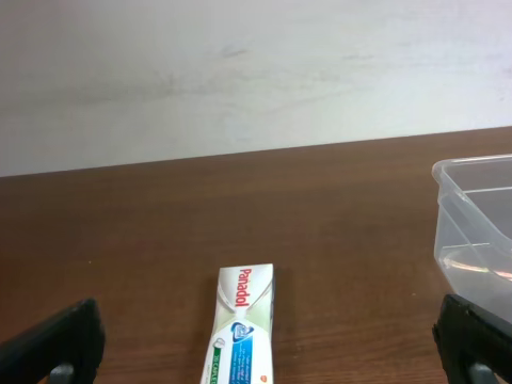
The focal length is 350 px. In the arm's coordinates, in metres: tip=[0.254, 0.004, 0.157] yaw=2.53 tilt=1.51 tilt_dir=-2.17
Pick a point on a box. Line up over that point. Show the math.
Box: pixel (241, 326)
Where the gripper would land: below the picture
Offset right in the picture ≈ -0.035 m
Offset up in the picture ≈ 0.110 m
Picture right, in the arm's axes = (cos(yaw), sin(yaw)) = (cos(2.53), sin(2.53)) = (-0.819, 0.574)
Picture up, in the arm's axes = (-sin(yaw), cos(yaw)) = (-0.574, -0.819)
Move = offset right × picture right + offset up × picture up = -0.035 × (-0.819, 0.574) + 0.110 × (-0.574, -0.819) = (-0.034, -0.110) m
New position = tip + move = (0.254, 0.004) + (-0.034, -0.110) = (0.220, -0.106) m
Length of the move = √((-0.034)² + (-0.110)²) = 0.115 m
Lined up before moving (within 0.02 m)? 0.115 ≥ 0.02, so no
